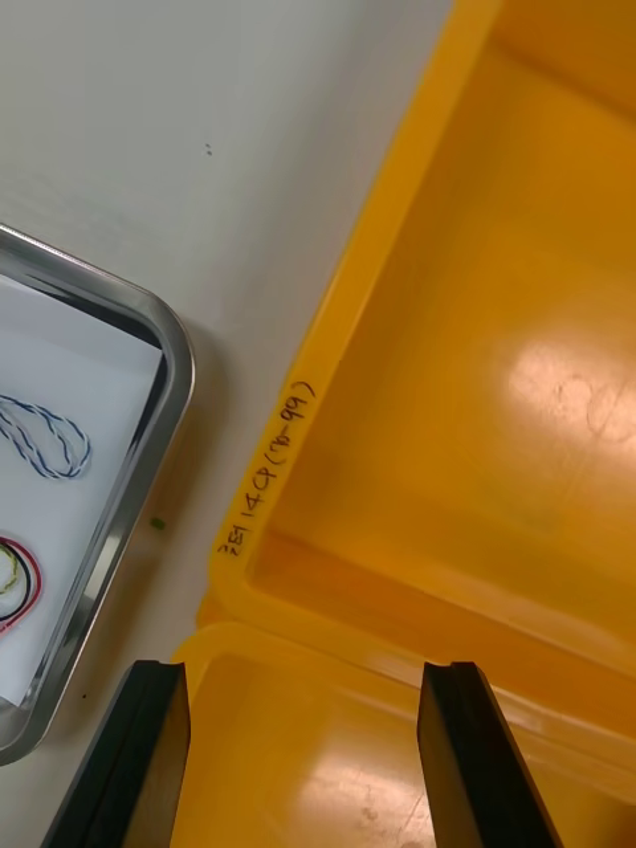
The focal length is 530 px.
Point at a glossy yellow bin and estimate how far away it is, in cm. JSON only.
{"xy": [463, 425], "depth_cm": 27.9}
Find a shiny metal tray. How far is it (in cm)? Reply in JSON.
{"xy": [171, 392], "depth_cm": 24.3}
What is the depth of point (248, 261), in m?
0.263
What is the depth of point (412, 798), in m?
0.311
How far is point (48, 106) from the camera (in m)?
0.246
